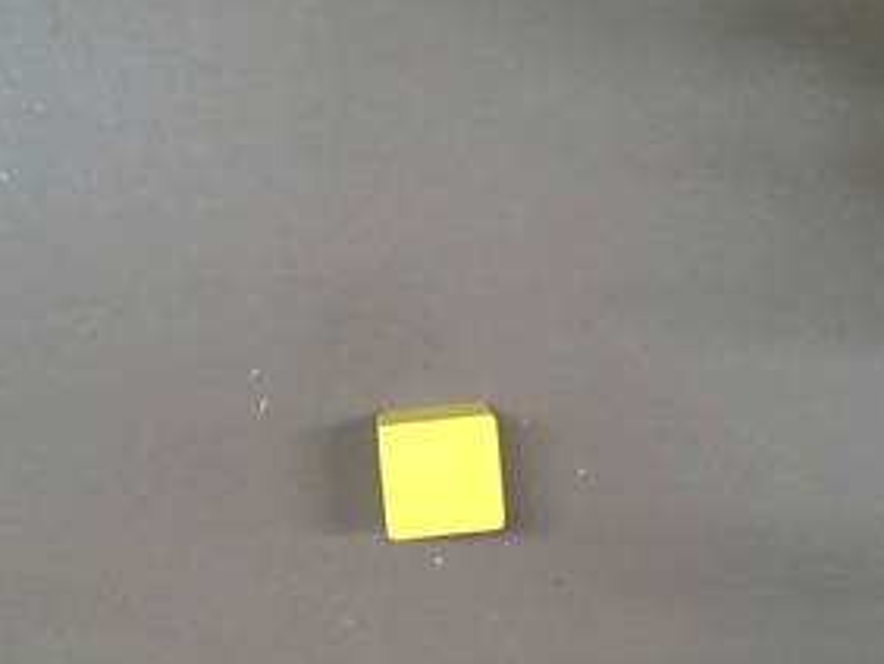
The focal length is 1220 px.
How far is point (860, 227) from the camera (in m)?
0.534
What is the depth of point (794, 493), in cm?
55.4
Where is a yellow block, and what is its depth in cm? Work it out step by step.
Location: (434, 452)
Edges: (435, 409), (446, 533)
Span in the image = sqrt((446 - 435)**2 + (533 - 409)**2) = 124 px
Physical span ~ 5.3 cm
Distance from the camera = focal length * physical span / span in the image = 1220 * 5.3 / 124 = 52.1 cm
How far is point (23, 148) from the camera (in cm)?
53.7
